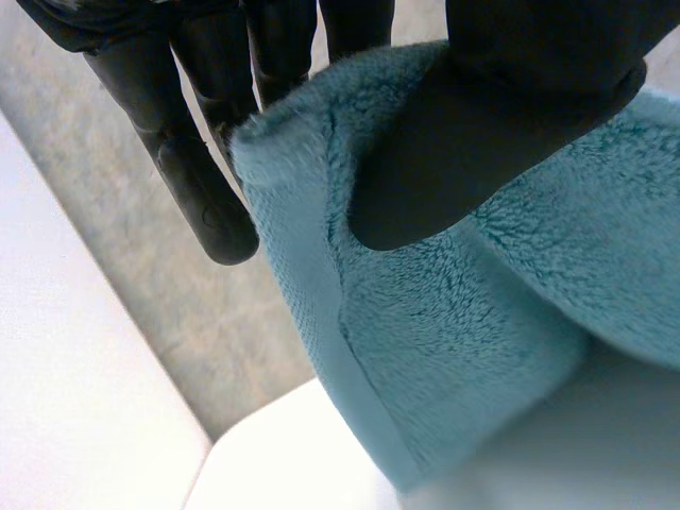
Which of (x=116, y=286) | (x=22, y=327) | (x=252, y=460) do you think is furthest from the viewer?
(x=116, y=286)

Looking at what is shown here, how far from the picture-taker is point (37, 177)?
0.509 metres

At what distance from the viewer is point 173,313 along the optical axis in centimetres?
55.8

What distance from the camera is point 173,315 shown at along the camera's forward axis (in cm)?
55.8

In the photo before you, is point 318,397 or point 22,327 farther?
point 318,397

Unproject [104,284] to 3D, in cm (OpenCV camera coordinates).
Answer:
(-30.1, 3.3, 52.7)

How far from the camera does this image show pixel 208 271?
55.5cm

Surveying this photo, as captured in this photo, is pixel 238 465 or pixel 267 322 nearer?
pixel 238 465

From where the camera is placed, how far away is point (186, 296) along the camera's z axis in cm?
55.7

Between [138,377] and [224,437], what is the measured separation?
141 millimetres

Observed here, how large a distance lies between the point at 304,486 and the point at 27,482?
216 mm

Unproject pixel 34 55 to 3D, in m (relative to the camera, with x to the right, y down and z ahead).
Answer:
(-0.382, -0.253, 0.516)

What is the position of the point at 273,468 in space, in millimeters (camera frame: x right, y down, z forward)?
(-69, 216, 427)

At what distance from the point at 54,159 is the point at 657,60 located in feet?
2.672

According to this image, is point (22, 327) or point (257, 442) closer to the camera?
point (22, 327)

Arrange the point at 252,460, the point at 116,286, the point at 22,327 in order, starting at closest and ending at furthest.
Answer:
the point at 22,327
the point at 252,460
the point at 116,286

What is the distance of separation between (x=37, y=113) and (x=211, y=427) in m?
0.468

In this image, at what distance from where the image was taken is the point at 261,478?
418 millimetres

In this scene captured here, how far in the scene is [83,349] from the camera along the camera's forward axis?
43.4 centimetres

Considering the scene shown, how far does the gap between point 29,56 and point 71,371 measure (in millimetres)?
399

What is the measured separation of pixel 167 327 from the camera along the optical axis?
1.835 feet

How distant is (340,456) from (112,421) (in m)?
0.233

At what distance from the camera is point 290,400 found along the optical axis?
553mm
